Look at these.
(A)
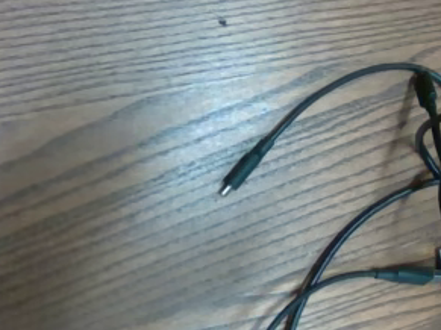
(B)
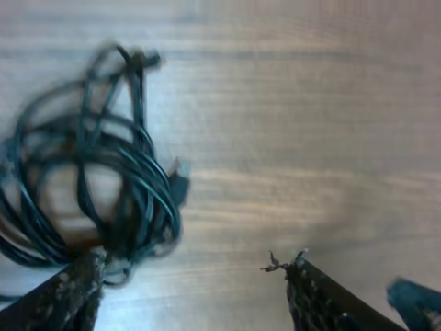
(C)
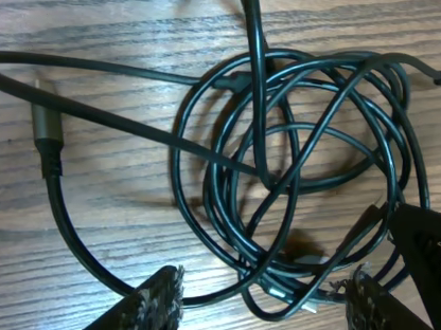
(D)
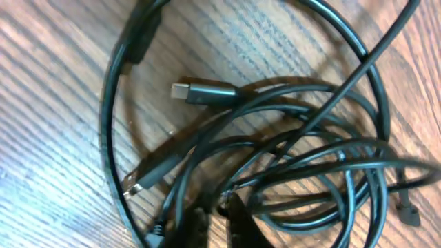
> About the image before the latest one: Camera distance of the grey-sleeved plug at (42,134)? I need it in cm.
16.0 cm.
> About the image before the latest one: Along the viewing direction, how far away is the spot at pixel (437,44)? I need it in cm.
21.2 cm.
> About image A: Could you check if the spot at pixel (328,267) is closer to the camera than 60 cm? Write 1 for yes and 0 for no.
1
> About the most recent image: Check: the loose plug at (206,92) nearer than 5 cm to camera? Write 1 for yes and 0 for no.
0
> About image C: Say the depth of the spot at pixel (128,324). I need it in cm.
6.5 cm.
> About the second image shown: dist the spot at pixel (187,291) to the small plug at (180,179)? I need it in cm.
10.0 cm.
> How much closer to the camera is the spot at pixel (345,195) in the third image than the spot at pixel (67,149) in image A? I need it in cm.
5.2 cm.
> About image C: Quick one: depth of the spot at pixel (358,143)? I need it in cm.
20.1 cm.
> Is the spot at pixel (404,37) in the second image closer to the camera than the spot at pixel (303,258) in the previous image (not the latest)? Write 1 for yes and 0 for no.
0
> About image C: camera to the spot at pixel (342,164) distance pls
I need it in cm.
21.3 cm.
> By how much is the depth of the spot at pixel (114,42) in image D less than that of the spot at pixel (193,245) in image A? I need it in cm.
18.4 cm.
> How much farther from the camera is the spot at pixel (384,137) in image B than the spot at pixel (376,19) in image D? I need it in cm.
22.2 cm.
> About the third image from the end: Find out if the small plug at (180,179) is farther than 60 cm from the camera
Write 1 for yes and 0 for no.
0
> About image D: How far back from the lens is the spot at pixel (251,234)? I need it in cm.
6.0 cm.
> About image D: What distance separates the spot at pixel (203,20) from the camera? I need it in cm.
9.8 cm.
